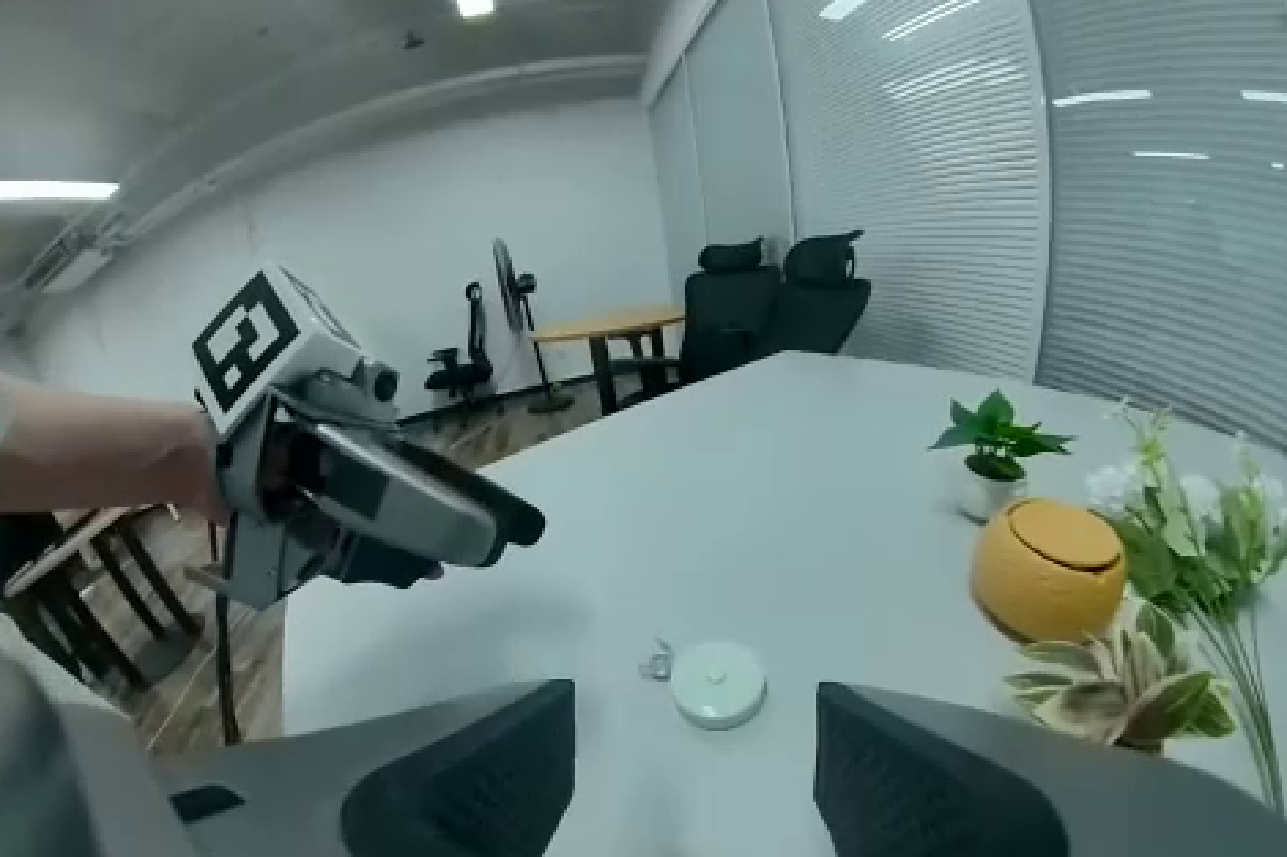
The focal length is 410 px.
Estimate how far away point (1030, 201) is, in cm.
64.8
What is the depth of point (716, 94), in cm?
179.3
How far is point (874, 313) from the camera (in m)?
1.292
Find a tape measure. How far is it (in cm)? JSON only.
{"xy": [718, 685], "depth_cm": 21.2}
